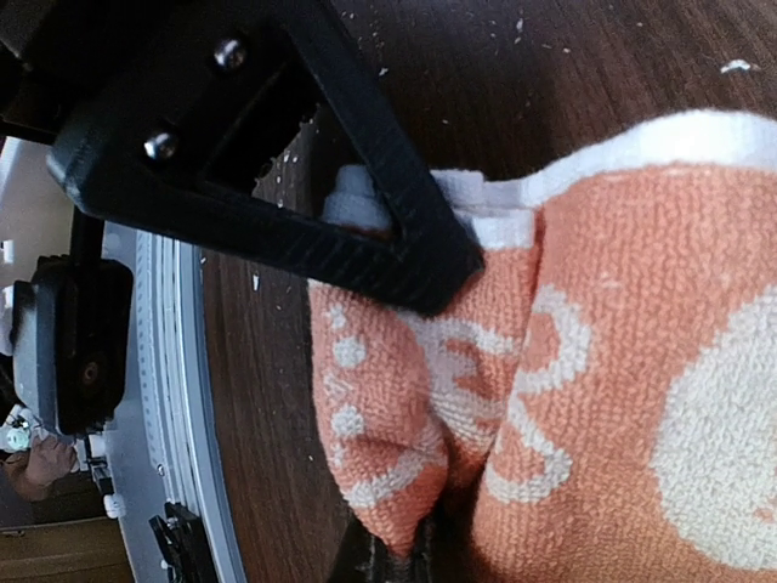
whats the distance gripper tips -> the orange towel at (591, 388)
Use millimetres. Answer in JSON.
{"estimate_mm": 57}
